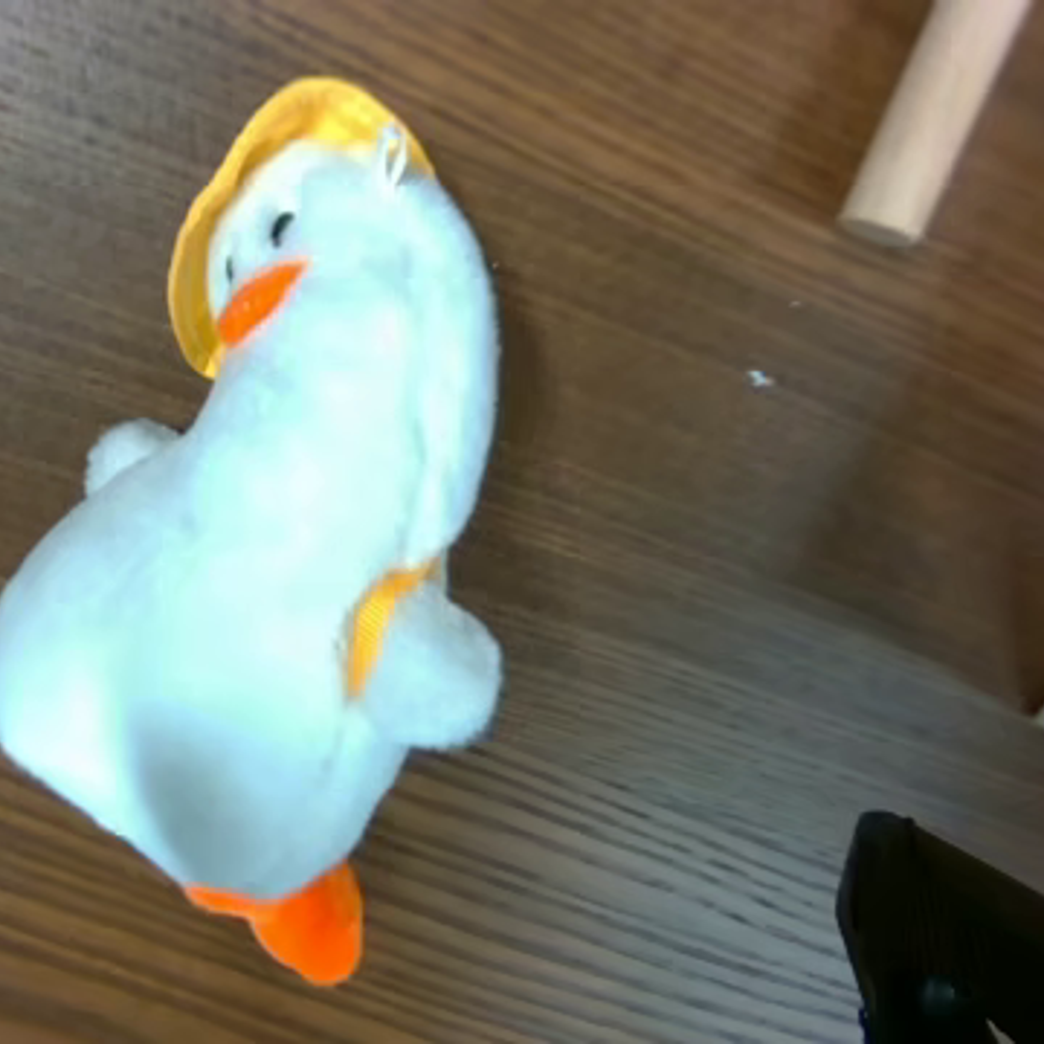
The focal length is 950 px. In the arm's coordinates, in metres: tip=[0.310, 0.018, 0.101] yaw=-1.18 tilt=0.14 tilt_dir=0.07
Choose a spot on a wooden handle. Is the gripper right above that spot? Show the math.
Wooden handle: pixel (932, 105)
Where the gripper would land: (377, 670)
Gap right in the image ≈ 0.100 m
Gap up in the image ≈ 0.081 m
Image right, in the arm's axes = (cos(yaw), sin(yaw)) = (cos(-1.18), sin(-1.18)) = (0.381, -0.925)
Image up, in the arm's axes = (-sin(yaw), cos(yaw)) = (0.925, 0.381)
Move = gap right × image right + gap up × image up = 0.100 × (0.381, -0.925) + 0.081 × (0.925, 0.381) = (0.113, -0.062) m
New position = tip + move = (0.310, 0.018) + (0.113, -0.062) = (0.423, -0.044) m
Distance to move = √(0.113² + (-0.062)²) = 0.129 m
Lined up (within 0.02 m)? 0.129 ≥ 0.02, so no
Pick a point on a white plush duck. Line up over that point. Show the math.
White plush duck: pixel (230, 642)
Where the gripper would land: (377, 670)
Gap right in the image ≈ -0.021 m
Gap up in the image ≈ 0.003 m
Image right, in the arm's axes = (cos(yaw), sin(yaw)) = (cos(-1.18), sin(-1.18)) = (0.381, -0.925)
Image up, in the arm's axes = (-sin(yaw), cos(yaw)) = (0.925, 0.381)
Move = gap right × image right + gap up × image up = -0.021 × (0.381, -0.925) + 0.003 × (0.925, 0.381) = (-0.005, 0.021) m
New position = tip + move = (0.310, 0.018) + (-0.005, 0.021) = (0.305, 0.039) m
Distance to move = √((-0.005)² + 0.021²) = 0.022 m
Already lined up (within 0.02 m)? 0.022 ≥ 0.02, so no
